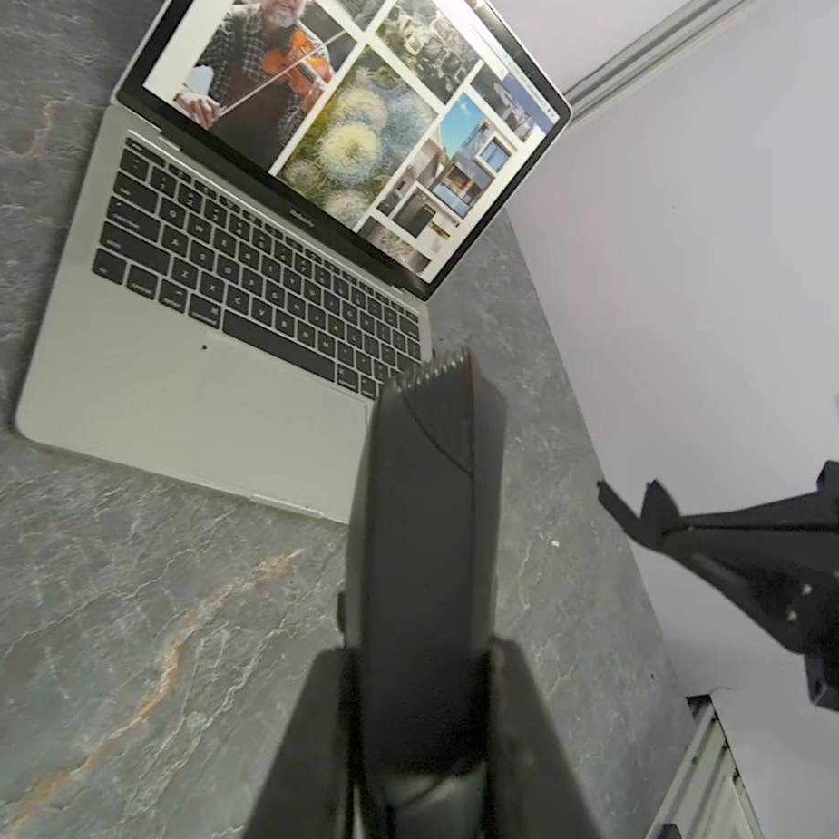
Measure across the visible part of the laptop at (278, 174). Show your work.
Physical span ≈ 29.8 cm
Edges: (117, 86), (451, 269)
Span in pixels = sqrt((451 - 117)^2 + (269 - 86)^2) = 381 px
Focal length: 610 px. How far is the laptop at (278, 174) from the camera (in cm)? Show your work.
Depth = focal length * physical span / span in pixels = 610 * 29.8 / 381 = 47.7 cm
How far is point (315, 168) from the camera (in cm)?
46.3
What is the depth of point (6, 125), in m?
0.333
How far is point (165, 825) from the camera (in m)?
0.265
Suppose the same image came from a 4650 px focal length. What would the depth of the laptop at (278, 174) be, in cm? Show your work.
Depth = focal length * physical span / span in pixels = 4650 * 29.8 / 381 = 363.7 cm
